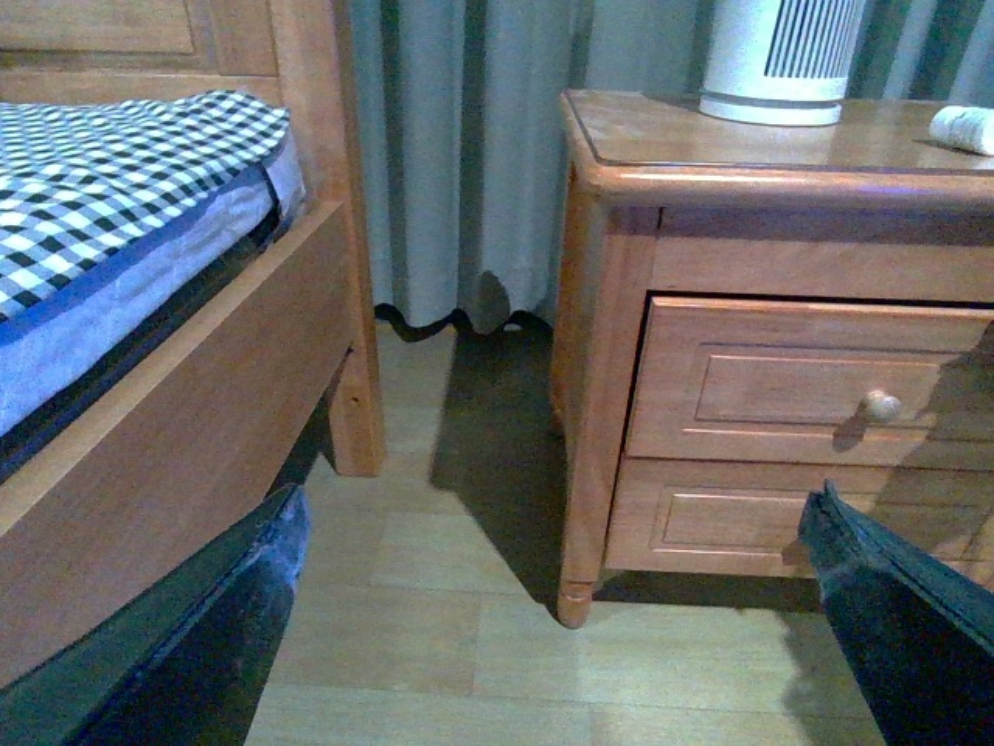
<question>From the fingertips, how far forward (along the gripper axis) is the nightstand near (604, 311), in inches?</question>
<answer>roughly 13.1 inches</answer>
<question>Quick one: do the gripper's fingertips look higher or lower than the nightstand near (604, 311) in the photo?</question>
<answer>lower</answer>
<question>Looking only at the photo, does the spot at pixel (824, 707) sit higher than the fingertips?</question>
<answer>no</answer>
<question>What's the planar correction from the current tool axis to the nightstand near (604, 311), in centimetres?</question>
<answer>right 6.9 centimetres, then down 10.9 centimetres</answer>
